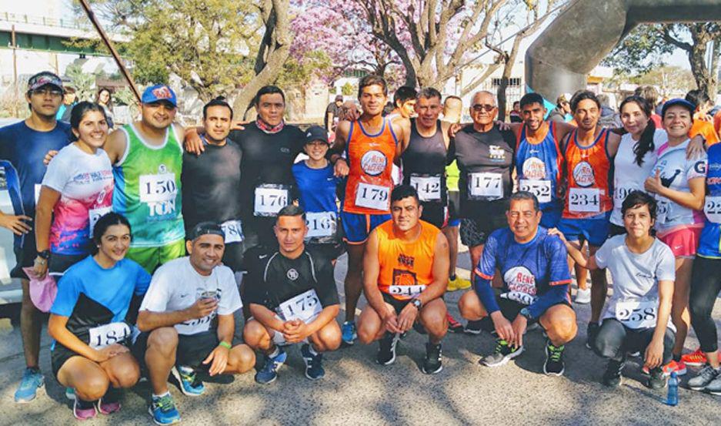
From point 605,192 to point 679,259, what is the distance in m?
0.86

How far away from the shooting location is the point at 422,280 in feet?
13.8

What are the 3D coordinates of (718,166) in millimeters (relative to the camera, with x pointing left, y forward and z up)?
(-2242, 3693, 289)

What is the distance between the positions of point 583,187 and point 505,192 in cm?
62

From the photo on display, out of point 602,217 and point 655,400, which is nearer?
point 655,400

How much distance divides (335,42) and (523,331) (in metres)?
20.1

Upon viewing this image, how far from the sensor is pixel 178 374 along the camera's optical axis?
3.77m

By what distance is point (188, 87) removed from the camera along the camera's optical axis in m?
38.3

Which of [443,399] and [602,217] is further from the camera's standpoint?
[602,217]

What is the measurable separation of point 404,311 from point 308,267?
0.72 meters

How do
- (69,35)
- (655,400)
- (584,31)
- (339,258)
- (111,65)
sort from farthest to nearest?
(69,35), (111,65), (584,31), (339,258), (655,400)

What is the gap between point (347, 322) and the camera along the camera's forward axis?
4707 mm

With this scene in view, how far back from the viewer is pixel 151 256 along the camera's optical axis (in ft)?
13.0

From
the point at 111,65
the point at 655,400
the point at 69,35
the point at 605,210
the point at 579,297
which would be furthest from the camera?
the point at 69,35

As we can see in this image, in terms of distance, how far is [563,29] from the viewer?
873cm

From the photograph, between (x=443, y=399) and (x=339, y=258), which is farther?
(x=339, y=258)

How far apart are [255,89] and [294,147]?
115 inches

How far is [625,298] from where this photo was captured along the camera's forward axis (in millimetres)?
3836

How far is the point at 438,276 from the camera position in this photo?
4152mm

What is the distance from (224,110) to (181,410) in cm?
206

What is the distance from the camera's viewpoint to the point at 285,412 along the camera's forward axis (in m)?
3.49

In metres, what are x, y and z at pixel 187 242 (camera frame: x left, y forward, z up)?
(1.17, 3.97, -0.20)

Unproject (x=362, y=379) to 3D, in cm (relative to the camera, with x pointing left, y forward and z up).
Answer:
(-1, 394, -111)
